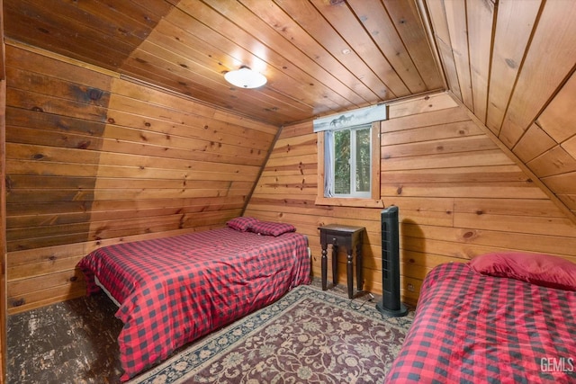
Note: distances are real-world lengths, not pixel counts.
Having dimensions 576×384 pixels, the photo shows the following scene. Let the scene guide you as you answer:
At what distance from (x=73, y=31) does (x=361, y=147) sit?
252cm

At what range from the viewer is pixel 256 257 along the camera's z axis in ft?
7.93

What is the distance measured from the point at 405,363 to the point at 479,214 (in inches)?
66.2

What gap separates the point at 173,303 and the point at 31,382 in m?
0.87

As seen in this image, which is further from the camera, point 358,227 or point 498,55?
point 358,227

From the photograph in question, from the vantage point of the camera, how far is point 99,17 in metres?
1.25

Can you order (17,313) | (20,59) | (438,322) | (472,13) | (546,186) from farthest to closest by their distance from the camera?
(17,313)
(546,186)
(20,59)
(438,322)
(472,13)

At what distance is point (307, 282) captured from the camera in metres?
2.94

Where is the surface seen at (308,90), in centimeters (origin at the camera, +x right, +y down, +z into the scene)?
(17, -87, 218)

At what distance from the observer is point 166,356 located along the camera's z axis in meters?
1.70

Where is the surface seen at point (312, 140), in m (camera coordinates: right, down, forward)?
(0.30, -0.63, 3.09)

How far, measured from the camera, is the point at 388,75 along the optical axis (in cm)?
189

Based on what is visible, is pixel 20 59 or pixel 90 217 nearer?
pixel 20 59

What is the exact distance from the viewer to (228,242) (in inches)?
110

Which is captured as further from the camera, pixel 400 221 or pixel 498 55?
pixel 400 221

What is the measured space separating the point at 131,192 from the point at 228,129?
1.17 m

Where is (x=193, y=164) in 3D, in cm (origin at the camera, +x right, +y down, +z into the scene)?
(-105, -31, 280)

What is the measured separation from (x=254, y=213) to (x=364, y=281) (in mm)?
1834

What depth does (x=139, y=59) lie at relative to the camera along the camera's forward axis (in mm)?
1639

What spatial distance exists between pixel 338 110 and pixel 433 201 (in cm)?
134

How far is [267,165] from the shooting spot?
11.8 ft

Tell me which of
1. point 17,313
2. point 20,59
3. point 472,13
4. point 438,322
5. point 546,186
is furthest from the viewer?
point 17,313

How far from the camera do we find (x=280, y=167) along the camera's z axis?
3.45 metres
